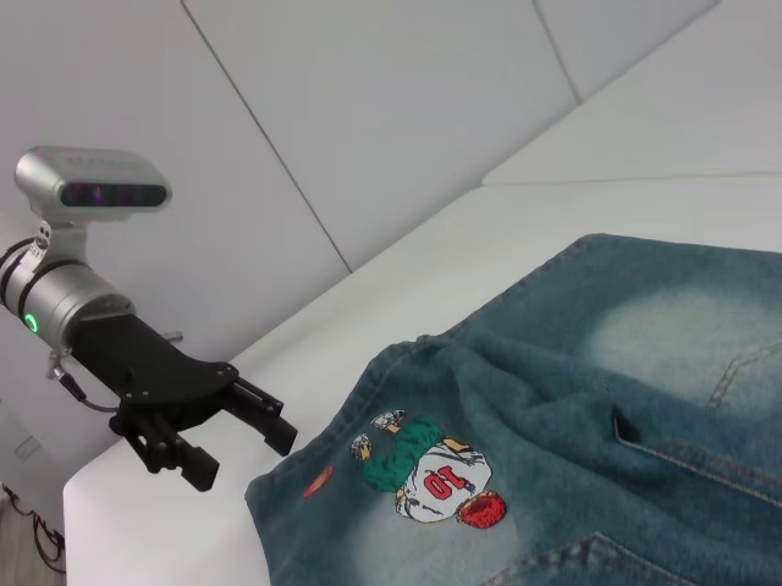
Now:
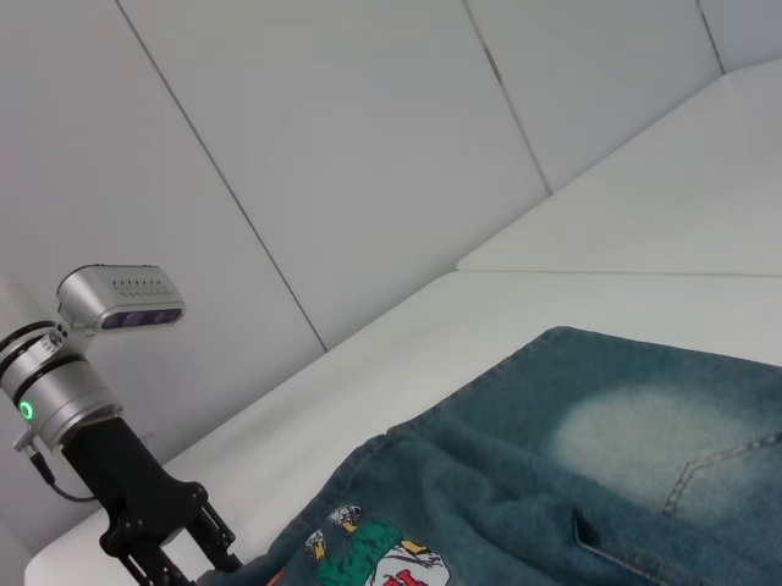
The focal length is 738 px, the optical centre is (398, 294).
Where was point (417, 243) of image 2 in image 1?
[441, 159]
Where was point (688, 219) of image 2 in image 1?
[728, 119]
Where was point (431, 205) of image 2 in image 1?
[456, 118]
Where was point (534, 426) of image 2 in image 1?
[568, 332]
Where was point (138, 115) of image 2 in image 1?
[150, 28]
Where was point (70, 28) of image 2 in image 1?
out of view
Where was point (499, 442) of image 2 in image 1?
[533, 347]
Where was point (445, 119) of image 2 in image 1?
[468, 24]
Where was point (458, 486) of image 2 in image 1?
[492, 391]
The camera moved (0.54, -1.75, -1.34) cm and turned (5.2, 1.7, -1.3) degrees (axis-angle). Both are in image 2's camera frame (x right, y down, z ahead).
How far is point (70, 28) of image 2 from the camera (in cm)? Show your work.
Same point in image 1: out of view, so can't triangulate
Estimated depth: about 75.5 cm
